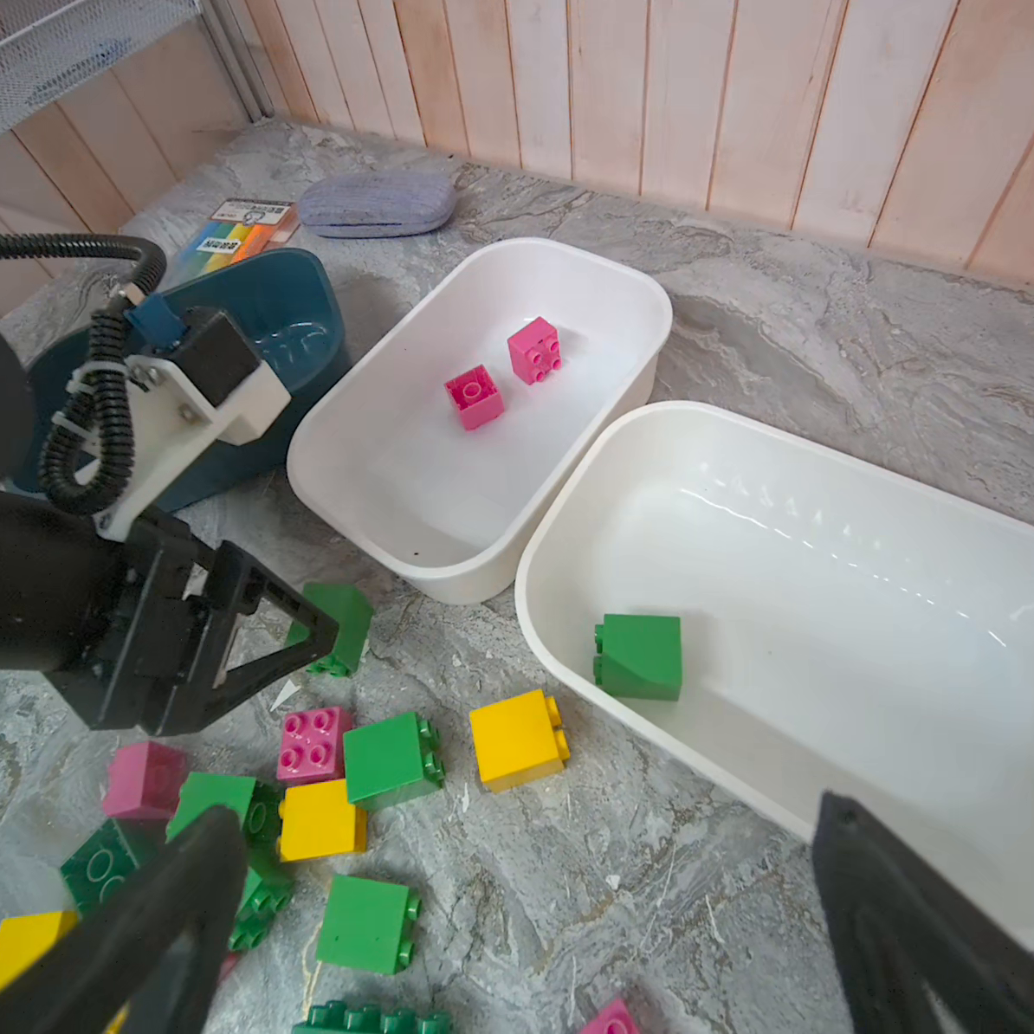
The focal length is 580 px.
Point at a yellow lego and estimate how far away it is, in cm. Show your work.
Pixel: (522, 750)
Opposite edges: (476, 754), (559, 727)
Size in the image = sqrt((559 - 476)^2 + (754 - 727)^2) = 87 px
True size: about 4.2 cm
Distance from the camera = focal length * true size / size in the image = 580 * 4.2 / 87 = 28.0 cm
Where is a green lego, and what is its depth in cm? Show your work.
Pixel: (396, 768)
Opposite edges: (346, 774), (437, 748)
Size in the image = sqrt((437 - 346)^2 + (774 - 748)^2) = 95 px
True size: about 4.5 cm
Distance from the camera = focal length * true size / size in the image = 580 * 4.5 / 95 = 27.5 cm
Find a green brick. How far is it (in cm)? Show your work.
Pixel: (372, 909)
Opposite edges: (324, 917), (409, 932)
Size in the image = sqrt((409 - 324)^2 + (932 - 917)^2) = 86 px
True size: about 4.1 cm
Distance from the camera = focal length * true size / size in the image = 580 * 4.1 / 86 = 27.7 cm
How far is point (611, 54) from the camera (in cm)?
49.7
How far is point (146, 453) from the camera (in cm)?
20.6
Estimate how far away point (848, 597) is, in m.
0.31
